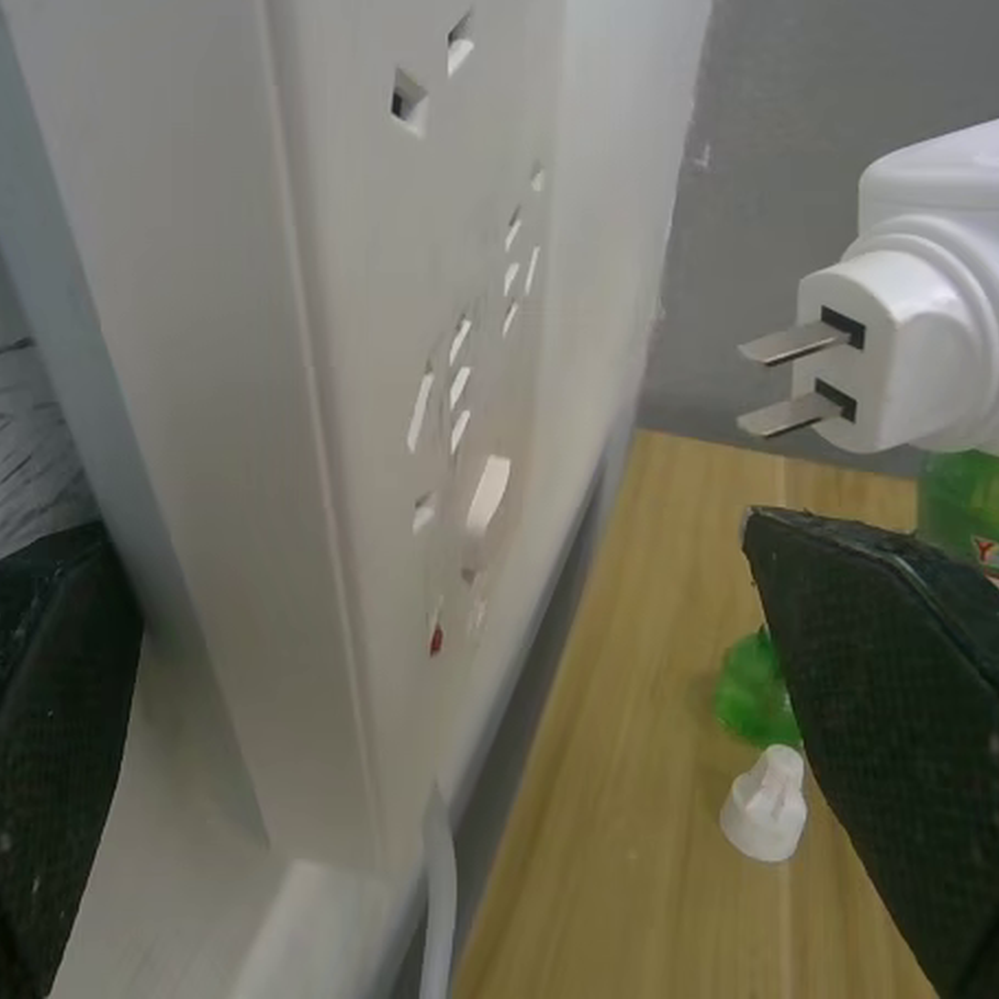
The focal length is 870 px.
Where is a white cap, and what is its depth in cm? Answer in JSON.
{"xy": [765, 811], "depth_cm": 29.8}
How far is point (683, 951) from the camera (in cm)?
27.3
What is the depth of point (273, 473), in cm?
7.2
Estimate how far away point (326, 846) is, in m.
0.106
